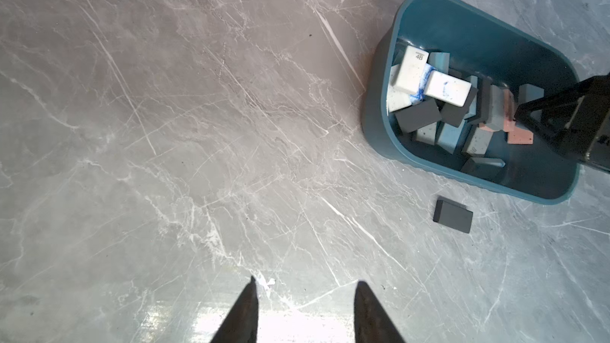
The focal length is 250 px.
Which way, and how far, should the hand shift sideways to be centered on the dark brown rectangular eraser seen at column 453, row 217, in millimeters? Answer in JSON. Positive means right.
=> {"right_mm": 168}
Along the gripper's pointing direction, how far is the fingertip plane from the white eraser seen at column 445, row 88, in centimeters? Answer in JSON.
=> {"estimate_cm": 21.5}
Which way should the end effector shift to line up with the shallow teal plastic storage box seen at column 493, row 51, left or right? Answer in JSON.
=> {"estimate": "right"}
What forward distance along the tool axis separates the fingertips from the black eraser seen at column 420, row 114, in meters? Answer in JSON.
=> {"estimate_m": 0.208}
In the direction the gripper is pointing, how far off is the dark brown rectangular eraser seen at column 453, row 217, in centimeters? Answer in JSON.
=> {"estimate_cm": 16.8}
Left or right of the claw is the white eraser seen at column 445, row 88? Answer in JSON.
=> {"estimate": "right"}
